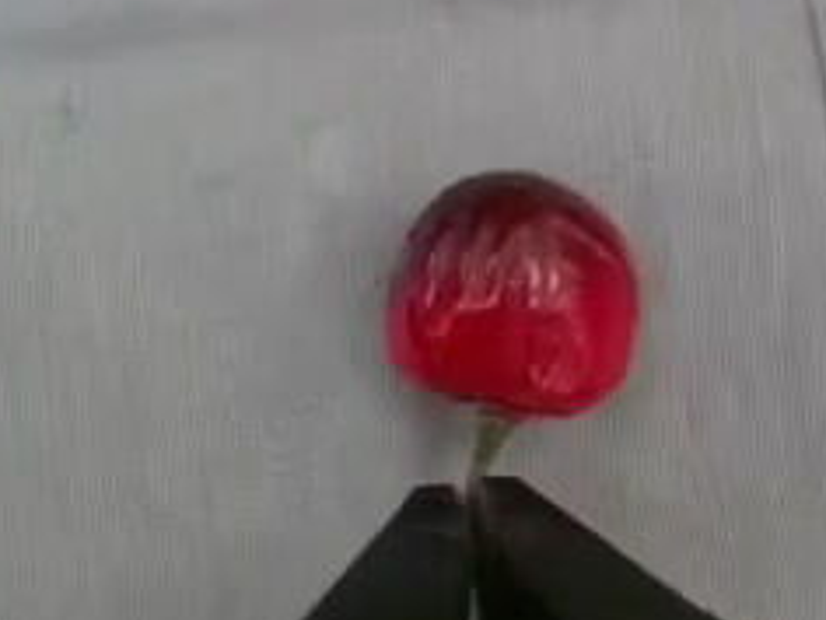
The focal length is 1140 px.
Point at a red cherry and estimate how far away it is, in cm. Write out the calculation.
Position in the image: (512, 299)
Opposite edges: (429, 205), (580, 416)
Size in the image = √((580 − 429)² + (416 − 205)²) = 259 px
True size ≈ 2.5 cm
Depth = focal length × true size / size in the image = 1140 × 2.5 / 259 = 11.0 cm
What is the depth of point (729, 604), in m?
0.121
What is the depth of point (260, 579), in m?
0.123
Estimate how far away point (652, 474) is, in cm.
12.2
